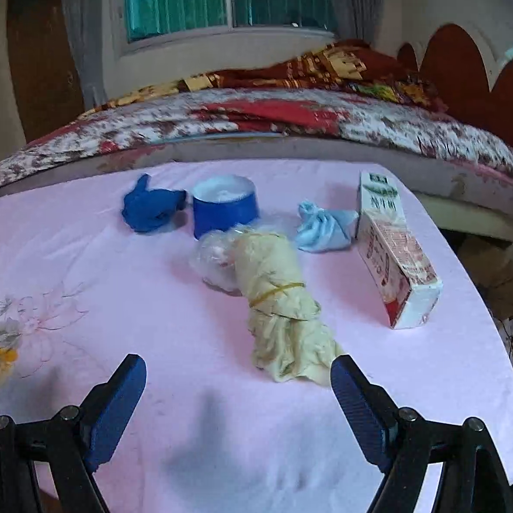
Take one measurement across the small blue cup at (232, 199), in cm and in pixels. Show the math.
Actual size ≈ 6.8 cm
Edges: (193, 211), (255, 193)
Apparent size = √((255 − 193)² + (211 − 193)²) = 65 px
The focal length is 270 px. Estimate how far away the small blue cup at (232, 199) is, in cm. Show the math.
Distance from the camera = focal length × actual size ÷ apparent size = 270 × 6.8 ÷ 65 = 28.2 cm
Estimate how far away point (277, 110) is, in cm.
47.3
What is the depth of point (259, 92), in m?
0.772
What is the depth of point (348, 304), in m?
0.217
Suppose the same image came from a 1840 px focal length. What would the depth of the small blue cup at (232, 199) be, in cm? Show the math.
Distance from the camera = focal length × actual size ÷ apparent size = 1840 × 6.8 ÷ 65 = 192.5 cm
